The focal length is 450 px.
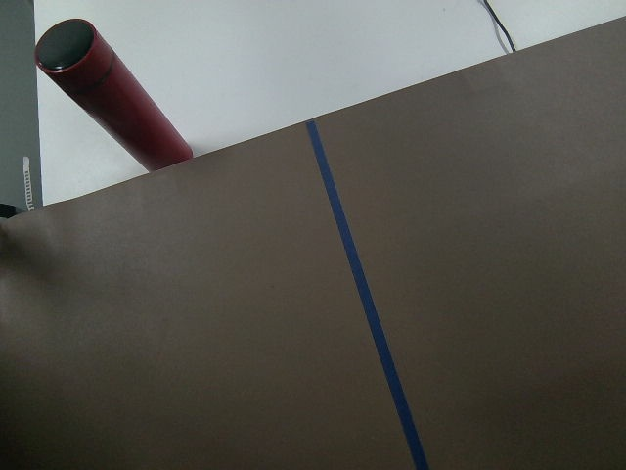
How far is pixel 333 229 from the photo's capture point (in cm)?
44.6

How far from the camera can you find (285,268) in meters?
0.440

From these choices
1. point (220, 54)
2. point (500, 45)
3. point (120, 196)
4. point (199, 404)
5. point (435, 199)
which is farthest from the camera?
point (220, 54)

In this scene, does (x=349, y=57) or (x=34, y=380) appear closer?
(x=34, y=380)

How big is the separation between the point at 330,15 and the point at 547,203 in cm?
43.4

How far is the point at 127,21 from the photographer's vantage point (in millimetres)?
732

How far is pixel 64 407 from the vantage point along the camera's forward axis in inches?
16.84

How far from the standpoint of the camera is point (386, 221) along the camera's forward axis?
0.440 meters

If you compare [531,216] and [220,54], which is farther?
[220,54]

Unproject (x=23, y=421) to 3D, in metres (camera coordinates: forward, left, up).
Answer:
(0.429, 0.275, -0.174)

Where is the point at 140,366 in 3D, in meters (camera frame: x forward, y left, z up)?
(0.430, 0.164, -0.122)

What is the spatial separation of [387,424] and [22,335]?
0.372 meters

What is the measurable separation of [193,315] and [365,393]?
0.582ft

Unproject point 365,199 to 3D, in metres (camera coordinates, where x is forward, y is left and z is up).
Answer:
(0.452, -0.051, 0.038)

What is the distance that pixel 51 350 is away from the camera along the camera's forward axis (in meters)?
0.450

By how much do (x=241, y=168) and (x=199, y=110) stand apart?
214 mm

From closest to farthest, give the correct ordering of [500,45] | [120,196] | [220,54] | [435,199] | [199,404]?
1. [199,404]
2. [435,199]
3. [120,196]
4. [500,45]
5. [220,54]

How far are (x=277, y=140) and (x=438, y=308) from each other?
0.792 feet

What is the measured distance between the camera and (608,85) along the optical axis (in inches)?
17.76

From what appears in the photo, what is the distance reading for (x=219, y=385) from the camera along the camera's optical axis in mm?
412

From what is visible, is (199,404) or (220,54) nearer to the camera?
(199,404)

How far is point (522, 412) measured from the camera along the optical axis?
0.366 m

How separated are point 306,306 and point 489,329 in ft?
0.531
